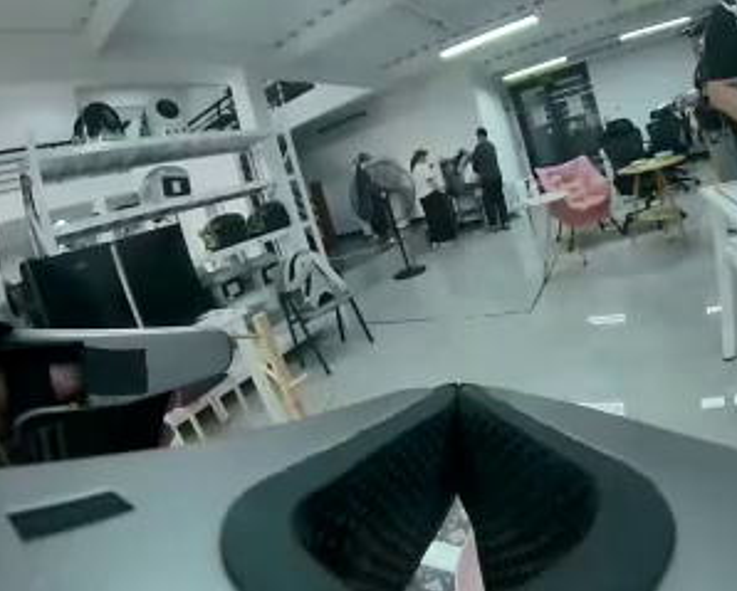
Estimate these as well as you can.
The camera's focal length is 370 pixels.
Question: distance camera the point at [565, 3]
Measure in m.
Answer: 3.063 m

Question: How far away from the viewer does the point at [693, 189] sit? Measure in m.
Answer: 3.358 m

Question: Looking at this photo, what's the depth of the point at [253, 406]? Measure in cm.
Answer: 252.0 cm

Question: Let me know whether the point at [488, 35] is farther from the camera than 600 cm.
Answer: no

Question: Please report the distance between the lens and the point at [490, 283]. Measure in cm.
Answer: 323.0 cm

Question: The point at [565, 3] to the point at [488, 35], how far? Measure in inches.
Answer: 44.4 in

